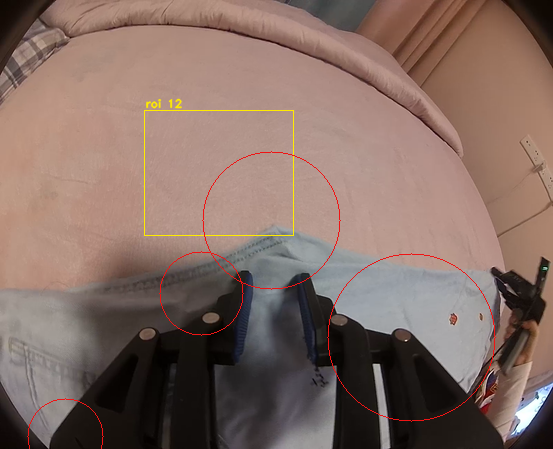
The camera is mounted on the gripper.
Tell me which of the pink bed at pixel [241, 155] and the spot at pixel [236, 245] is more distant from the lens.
pink bed at pixel [241, 155]

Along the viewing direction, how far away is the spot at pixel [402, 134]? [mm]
349

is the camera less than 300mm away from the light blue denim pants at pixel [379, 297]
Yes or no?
Yes

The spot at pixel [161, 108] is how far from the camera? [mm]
151

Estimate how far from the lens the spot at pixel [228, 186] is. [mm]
141

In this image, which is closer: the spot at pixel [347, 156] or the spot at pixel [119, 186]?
spot at pixel [119, 186]

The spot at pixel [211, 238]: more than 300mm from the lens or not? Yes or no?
No

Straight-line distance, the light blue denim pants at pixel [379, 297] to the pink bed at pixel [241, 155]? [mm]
151

